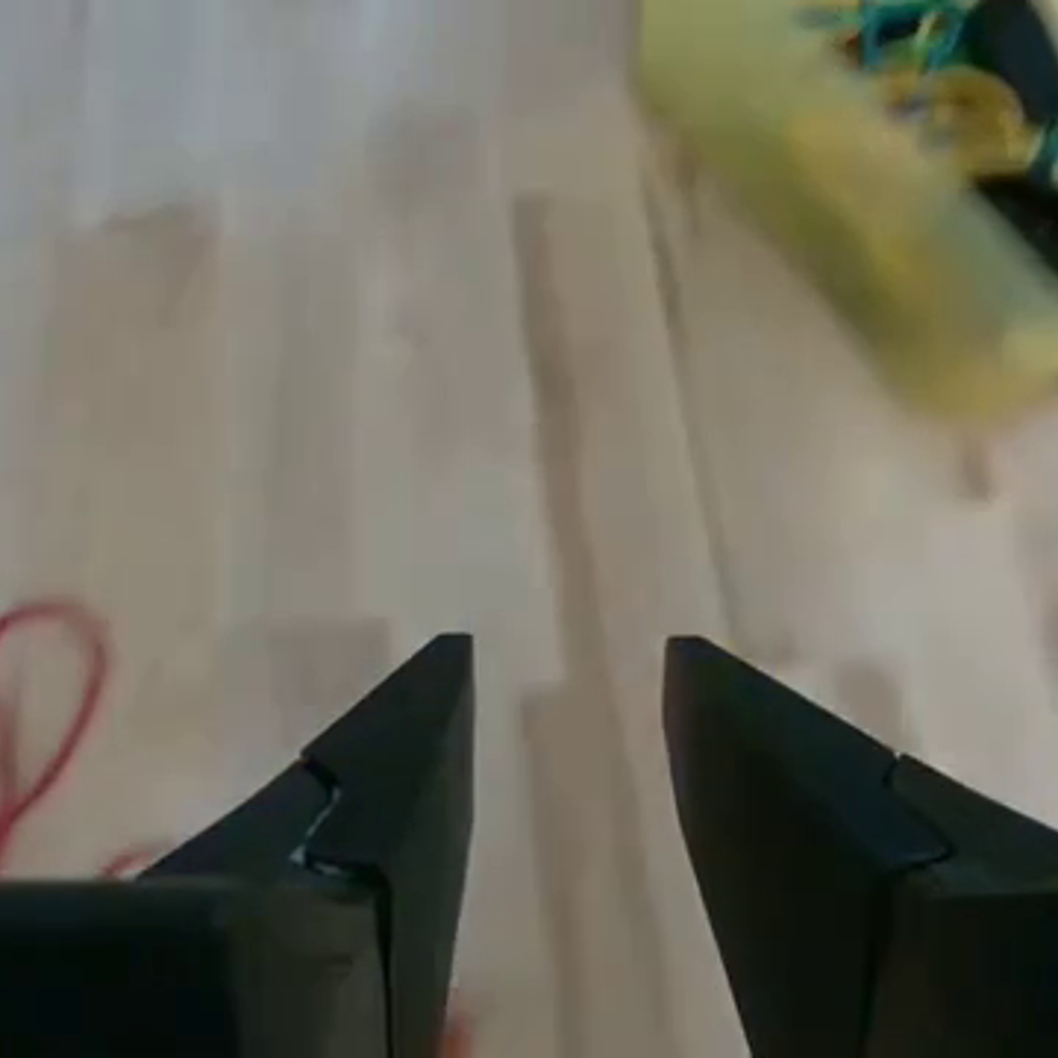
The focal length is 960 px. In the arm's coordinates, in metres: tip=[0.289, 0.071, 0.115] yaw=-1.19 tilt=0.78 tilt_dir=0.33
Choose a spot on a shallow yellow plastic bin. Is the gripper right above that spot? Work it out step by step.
Shallow yellow plastic bin: pixel (985, 248)
Spot straight below the gripper: (516, 820)
Error right in the picture ≈ 0.109 m
Error up in the picture ≈ 0.125 m
Picture right, in the arm's axes = (cos(yaw), sin(yaw)) = (cos(-1.19), sin(-1.19)) = (0.372, -0.928)
Picture up, in the arm's axes = (-sin(yaw), cos(yaw)) = (0.928, 0.372)
Move = error right × picture right + error up × picture up = 0.109 × (0.372, -0.928) + 0.125 × (0.928, 0.372) = (0.157, -0.055) m
Goal = tip + move = (0.289, 0.071) + (0.157, -0.055) = (0.446, 0.016) m
Length of the move = √(0.157² + (-0.055)²) = 0.166 m
Lined up (within 0.02 m)? 0.166 ≥ 0.02, so no
